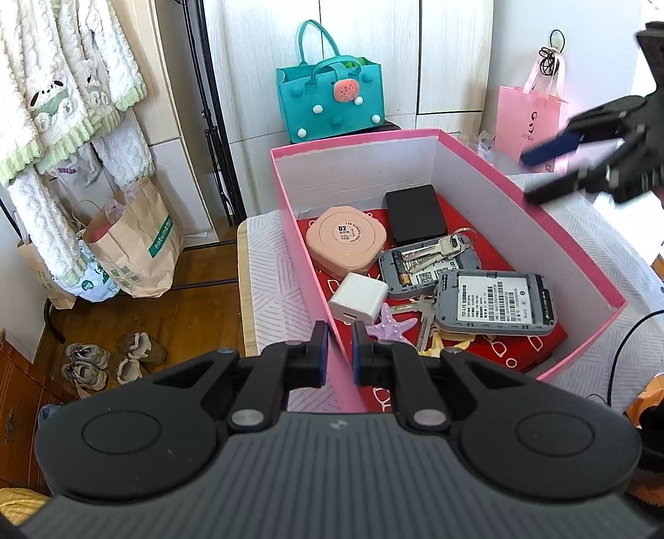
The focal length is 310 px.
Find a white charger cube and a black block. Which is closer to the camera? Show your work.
White charger cube: at (357, 298), depth ≈ 26.8 cm
Black block: at (415, 215), depth ≈ 34.4 cm
Comparison: 26.8 < 34.4
Closer to the camera: white charger cube
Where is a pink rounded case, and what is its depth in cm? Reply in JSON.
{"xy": [346, 241], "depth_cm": 30.8}
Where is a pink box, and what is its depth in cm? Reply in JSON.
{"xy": [574, 257], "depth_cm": 19.8}
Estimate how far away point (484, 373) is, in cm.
7.9
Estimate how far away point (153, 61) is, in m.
0.748
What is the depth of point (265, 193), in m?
1.145
